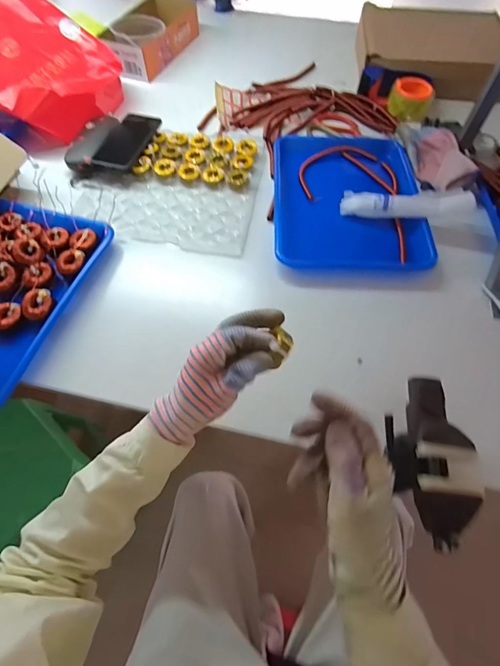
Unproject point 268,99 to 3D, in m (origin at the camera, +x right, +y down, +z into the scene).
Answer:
(0.040, -0.520, 0.784)

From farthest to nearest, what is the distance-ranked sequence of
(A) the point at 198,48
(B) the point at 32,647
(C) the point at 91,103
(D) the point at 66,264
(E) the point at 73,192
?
(A) the point at 198,48 > (C) the point at 91,103 > (E) the point at 73,192 > (D) the point at 66,264 > (B) the point at 32,647

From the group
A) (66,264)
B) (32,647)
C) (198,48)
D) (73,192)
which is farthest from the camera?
(198,48)

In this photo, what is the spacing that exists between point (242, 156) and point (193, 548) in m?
0.688

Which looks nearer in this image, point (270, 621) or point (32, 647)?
point (32, 647)

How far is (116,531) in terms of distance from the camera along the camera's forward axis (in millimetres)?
335

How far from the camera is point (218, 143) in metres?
0.685

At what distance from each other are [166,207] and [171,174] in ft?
0.245

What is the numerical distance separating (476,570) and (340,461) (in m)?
0.860

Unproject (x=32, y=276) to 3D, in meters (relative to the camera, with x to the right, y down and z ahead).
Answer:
(-0.320, -0.084, 0.519)

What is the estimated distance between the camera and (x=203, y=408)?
1.046 ft

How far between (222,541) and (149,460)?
311 mm

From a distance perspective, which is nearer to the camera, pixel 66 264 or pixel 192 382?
pixel 192 382

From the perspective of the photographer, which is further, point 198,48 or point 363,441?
point 198,48

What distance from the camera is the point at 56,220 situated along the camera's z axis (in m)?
0.566

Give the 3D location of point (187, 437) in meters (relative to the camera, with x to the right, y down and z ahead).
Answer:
(-0.060, 0.101, 0.337)

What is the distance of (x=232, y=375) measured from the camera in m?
0.317

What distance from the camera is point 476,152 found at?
26.70 inches

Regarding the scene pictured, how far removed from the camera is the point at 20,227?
1.874 feet

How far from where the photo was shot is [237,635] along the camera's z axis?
0.500m

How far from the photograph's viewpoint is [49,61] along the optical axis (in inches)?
28.24

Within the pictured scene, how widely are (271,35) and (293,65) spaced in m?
0.142

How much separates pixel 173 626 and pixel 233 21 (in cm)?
140.4
